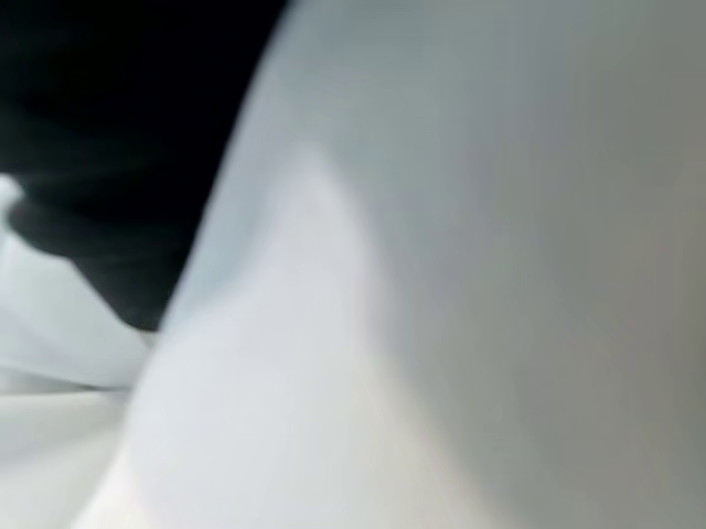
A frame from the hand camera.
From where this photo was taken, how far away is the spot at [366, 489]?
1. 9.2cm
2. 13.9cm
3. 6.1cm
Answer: 2
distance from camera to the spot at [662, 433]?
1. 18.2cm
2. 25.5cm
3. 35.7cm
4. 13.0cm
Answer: 4
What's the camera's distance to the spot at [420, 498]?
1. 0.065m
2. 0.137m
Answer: 2
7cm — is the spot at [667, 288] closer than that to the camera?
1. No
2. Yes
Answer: 1
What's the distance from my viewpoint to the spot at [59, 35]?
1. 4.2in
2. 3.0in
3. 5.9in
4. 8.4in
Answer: 1
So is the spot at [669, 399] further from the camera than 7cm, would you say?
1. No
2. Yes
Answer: 2
